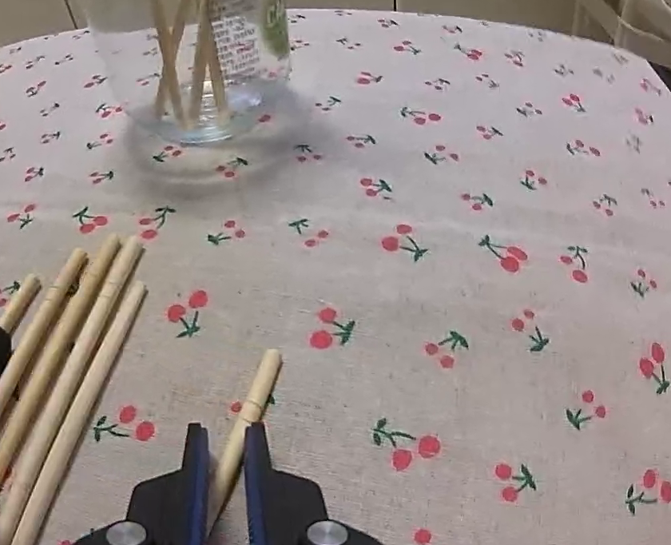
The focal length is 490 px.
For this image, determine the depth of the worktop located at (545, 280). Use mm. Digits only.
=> 157
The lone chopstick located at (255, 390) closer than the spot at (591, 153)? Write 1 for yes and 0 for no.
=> 1
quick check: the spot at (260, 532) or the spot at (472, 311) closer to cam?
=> spot at (260, 532)
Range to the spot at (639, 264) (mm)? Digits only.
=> 162
